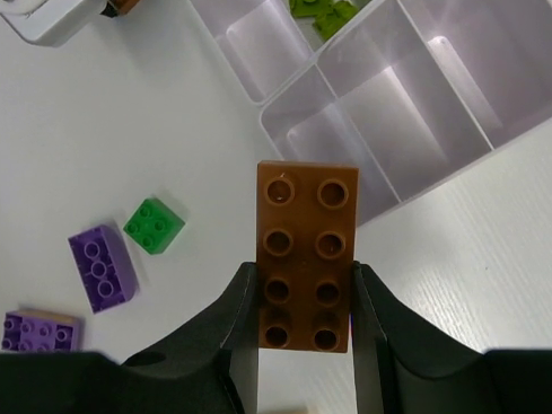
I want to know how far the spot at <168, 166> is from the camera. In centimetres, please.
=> 36.5 cm.
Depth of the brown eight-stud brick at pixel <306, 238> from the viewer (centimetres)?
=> 13.4 cm.
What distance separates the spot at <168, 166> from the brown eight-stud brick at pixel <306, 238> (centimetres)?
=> 25.3 cm.
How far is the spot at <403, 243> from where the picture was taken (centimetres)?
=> 32.2 cm.
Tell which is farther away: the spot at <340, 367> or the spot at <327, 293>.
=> The spot at <327, 293>.
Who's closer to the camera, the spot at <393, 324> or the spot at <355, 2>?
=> The spot at <393, 324>.
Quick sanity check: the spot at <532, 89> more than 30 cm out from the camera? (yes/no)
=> No.
